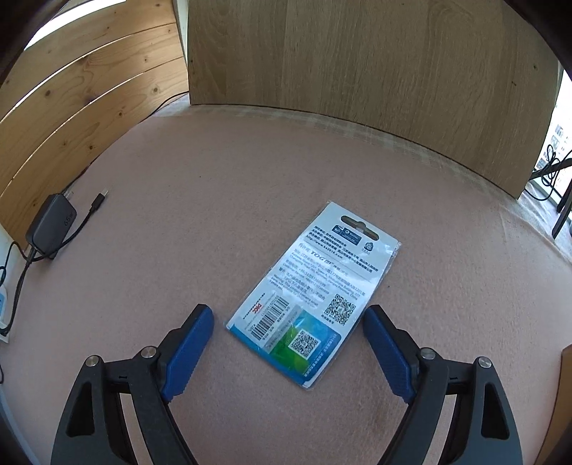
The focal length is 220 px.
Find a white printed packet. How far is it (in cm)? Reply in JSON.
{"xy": [296, 318], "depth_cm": 11.3}
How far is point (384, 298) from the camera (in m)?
0.12
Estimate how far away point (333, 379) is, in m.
0.10
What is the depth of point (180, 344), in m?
0.08
